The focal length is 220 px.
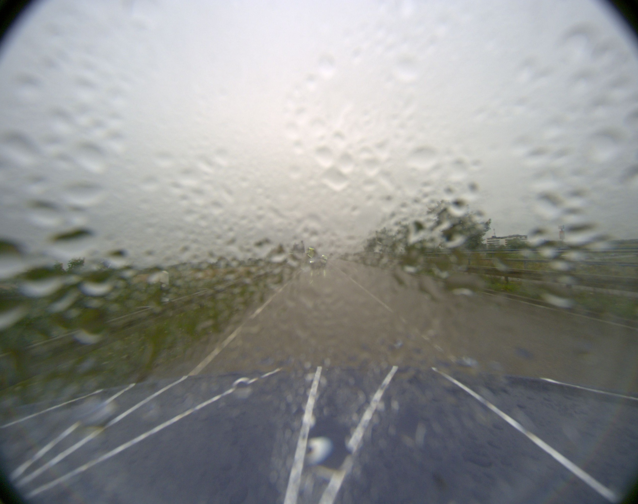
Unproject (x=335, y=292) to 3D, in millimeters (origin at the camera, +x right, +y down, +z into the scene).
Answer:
(616, 1574, 9360)

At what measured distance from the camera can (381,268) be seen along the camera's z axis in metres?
20.9

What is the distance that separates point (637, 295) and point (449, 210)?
16.9 m

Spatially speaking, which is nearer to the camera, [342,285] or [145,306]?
[145,306]

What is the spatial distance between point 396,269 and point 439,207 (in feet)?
28.9

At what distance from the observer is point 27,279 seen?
7.45m

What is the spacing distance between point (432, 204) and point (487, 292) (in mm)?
15233

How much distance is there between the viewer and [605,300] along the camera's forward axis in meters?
5.45

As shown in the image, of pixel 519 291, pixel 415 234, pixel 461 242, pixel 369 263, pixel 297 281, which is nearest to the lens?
pixel 519 291

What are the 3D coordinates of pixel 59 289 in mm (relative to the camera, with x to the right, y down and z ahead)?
(-10057, 1344, 8628)

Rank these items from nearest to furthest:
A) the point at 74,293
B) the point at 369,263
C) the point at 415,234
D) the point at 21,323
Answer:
the point at 21,323, the point at 74,293, the point at 369,263, the point at 415,234

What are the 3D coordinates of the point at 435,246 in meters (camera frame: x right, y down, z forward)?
(14.19, -0.96, 27.72)

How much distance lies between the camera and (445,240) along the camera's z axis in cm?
2287

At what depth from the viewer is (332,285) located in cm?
1139

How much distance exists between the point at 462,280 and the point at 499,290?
2.56 metres

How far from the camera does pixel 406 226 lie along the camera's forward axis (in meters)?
34.0

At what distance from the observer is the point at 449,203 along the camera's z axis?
2063cm

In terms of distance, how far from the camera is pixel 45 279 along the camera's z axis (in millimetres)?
8404

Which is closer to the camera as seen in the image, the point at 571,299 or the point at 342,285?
the point at 571,299

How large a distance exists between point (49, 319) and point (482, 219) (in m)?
26.4

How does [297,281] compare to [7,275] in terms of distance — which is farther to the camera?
[297,281]

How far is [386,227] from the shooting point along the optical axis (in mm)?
46019

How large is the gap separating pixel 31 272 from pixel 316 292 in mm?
9788
